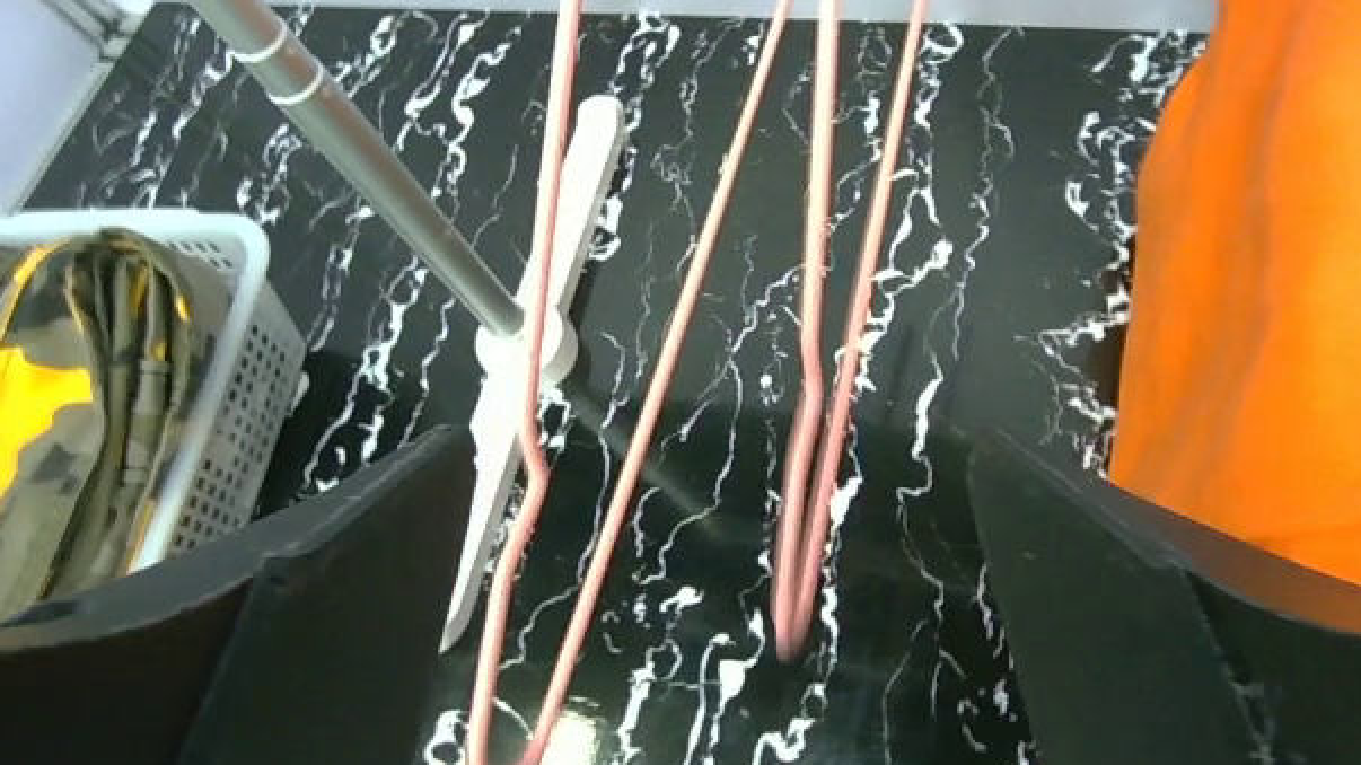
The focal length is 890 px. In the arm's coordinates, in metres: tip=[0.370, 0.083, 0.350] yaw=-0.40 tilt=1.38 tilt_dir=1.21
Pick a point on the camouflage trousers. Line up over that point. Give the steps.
Camouflage trousers: at (107, 323)
Where the gripper would land: (865, 691)
Error right in the picture: about -0.357 m
Error up in the picture: about 0.166 m
Picture right, in the arm's axes = (cos(yaw), sin(yaw)) = (cos(-0.40), sin(-0.40)) = (0.921, -0.389)
Picture up, in the arm's axes = (-sin(yaw), cos(yaw)) = (0.389, 0.921)
Move = error right * picture right + error up * picture up = -0.357 * (0.921, -0.389) + 0.166 * (0.389, 0.921) = (-0.264, 0.292) m
Target = tip + move = (0.370, 0.083) + (-0.264, 0.292) = (0.106, 0.375) m
Distance to move = sqrt((-0.264)^2 + 0.292^2) = 0.394 m
Already lined up (within 0.02 m)? 0.394 >= 0.02, so no
